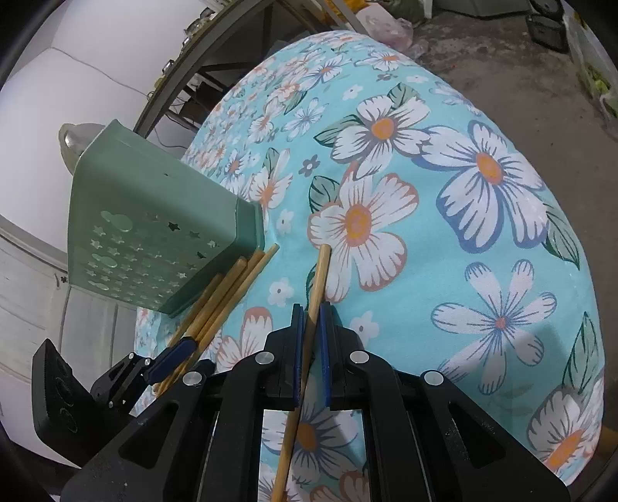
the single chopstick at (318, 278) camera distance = 12 centimeters
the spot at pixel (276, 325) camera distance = 13 centimeters
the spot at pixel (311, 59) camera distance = 24 centimeters
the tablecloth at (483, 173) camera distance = 8 centimeters
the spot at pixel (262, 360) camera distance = 8 centimeters
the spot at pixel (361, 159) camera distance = 13 centimeters
